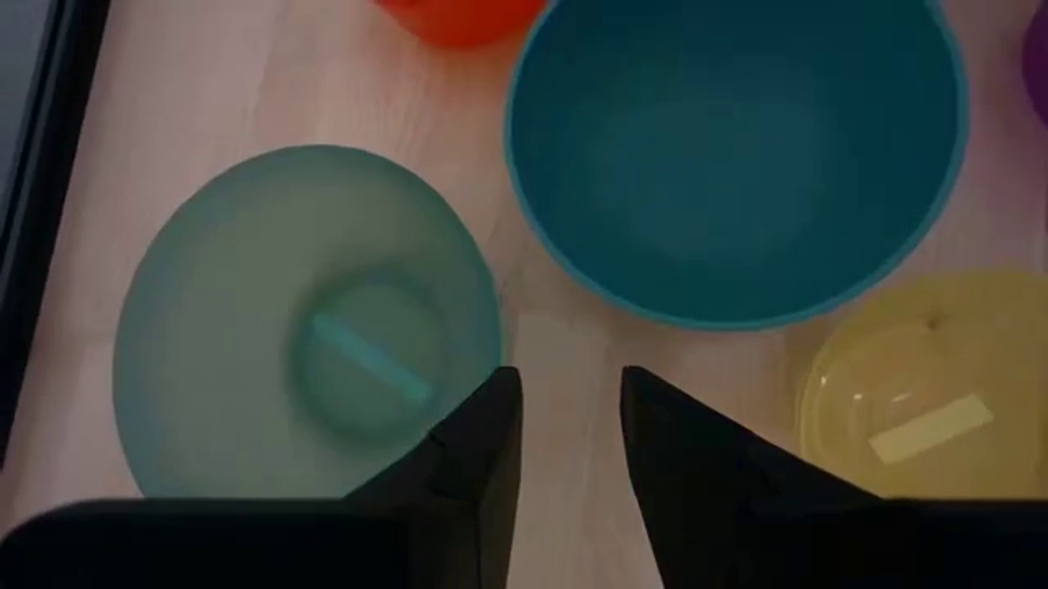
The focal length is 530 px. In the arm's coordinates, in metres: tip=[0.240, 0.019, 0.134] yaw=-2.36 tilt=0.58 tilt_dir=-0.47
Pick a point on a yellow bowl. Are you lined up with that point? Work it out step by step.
Yellow bowl: pixel (922, 422)
Where the gripper would land: (612, 398)
Gap right in the image ~ 0.126 m
Gap up in the image ~ -0.011 m
Image right, in the arm's axes = (cos(yaw), sin(yaw)) = (cos(-2.36), sin(-2.36)) = (-0.710, -0.704)
Image up, in the arm's axes = (-sin(yaw), cos(yaw)) = (0.704, -0.710)
Move = gap right * image right + gap up * image up = 0.126 * (-0.710, -0.704) + (-0.011) * (0.704, -0.710) = (-0.097, -0.081) m
New position = tip + move = (0.240, 0.019) + (-0.097, -0.081) = (0.143, -0.062) m
Length of the move = sqrt((-0.097)**2 + (-0.081)**2) = 0.126 m
Lined up (within 0.02 m)? 0.126 >= 0.02, so no
